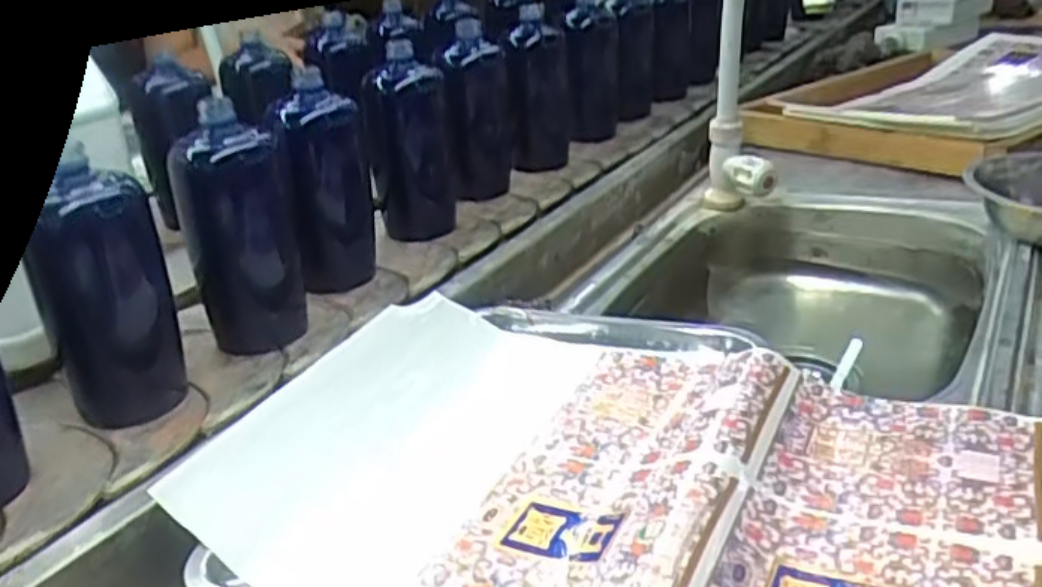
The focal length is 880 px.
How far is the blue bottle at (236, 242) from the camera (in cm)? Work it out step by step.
Edges: (208, 97), (266, 352)
Actual span: about 20.6 cm
Span in the image = sqrt((266 - 208)^2 + (352 - 97)^2) = 262 px
Depth = focal length * actual span / span in the image = 880 * 20.6 / 262 = 69.2 cm
